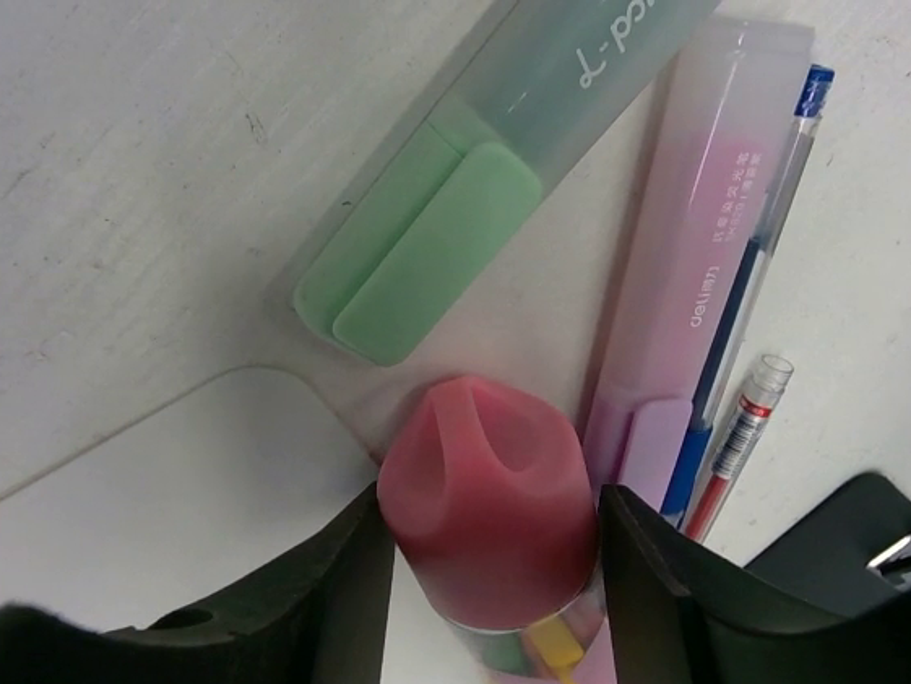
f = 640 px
How much is the width of the pink cap @ (486, 499)?
(A) 3.8 cm
(B) 2.1 cm
(C) 1.2 cm
A
Give the 3D distance separating the pink cap @ (486, 499) and the blue pen @ (760, 251).
(A) 8.2 cm
(B) 4.0 cm
(C) 16.7 cm
(D) 1.9 cm
A
